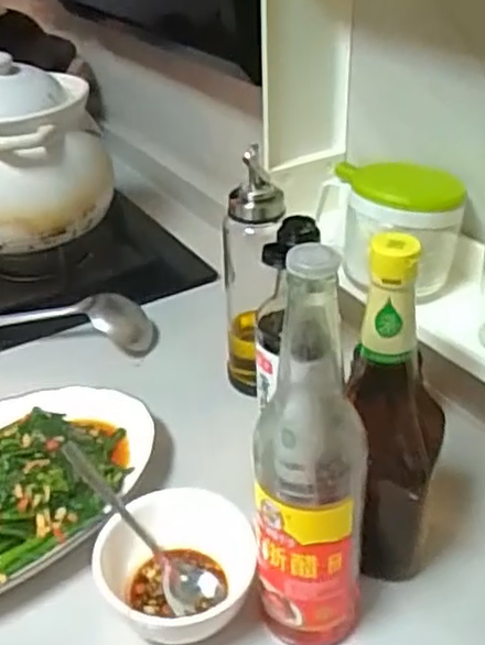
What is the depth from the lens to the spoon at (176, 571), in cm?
53.9
